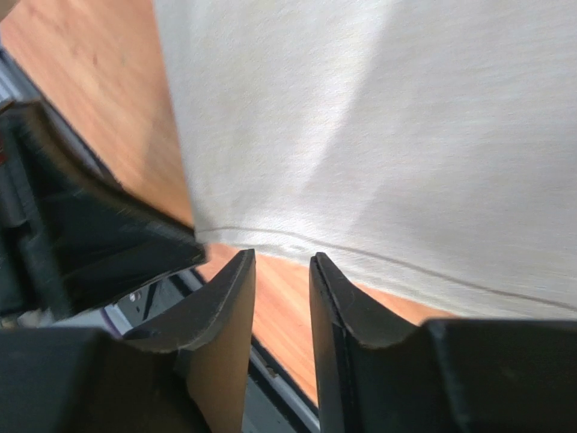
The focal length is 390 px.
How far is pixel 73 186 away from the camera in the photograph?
0.174 m

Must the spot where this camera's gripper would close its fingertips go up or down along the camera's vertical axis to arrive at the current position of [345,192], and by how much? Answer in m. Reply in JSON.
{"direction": "up", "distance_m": 0.028}

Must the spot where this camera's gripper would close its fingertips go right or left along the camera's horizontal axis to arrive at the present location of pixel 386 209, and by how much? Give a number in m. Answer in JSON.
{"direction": "right", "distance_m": 0.047}

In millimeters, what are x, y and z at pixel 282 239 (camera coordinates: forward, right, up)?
(225, -3, -13)

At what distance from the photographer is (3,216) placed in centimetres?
16.2

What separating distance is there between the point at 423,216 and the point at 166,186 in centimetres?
20.1

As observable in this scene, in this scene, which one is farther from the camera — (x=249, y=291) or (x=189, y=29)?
(x=189, y=29)

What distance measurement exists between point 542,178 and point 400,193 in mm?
53

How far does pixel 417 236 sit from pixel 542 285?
4.9 centimetres

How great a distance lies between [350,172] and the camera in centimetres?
18.3

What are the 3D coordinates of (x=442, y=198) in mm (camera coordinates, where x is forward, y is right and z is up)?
(157, 62, 7)

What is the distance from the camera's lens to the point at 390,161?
16.8 centimetres

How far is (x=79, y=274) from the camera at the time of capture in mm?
190

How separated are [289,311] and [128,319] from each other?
0.804 ft

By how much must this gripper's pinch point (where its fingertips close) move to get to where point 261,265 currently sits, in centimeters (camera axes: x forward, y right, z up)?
(9.8, -1.4, -1.5)

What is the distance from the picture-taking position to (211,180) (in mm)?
251

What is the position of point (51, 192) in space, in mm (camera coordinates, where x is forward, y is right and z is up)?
(172, -107, 11)

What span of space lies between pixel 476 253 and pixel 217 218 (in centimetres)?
15.6

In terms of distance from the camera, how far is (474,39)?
0.134 m

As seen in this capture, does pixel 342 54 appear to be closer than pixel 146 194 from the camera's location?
Yes

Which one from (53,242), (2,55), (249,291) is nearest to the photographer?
(249,291)

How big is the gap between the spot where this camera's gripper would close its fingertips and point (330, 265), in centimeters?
2.8

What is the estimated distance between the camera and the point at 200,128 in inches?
9.69

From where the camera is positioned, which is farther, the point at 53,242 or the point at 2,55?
the point at 2,55

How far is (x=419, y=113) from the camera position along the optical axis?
154mm

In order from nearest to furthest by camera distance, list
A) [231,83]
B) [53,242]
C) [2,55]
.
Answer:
[53,242] → [231,83] → [2,55]

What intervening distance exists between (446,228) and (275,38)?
0.392 feet
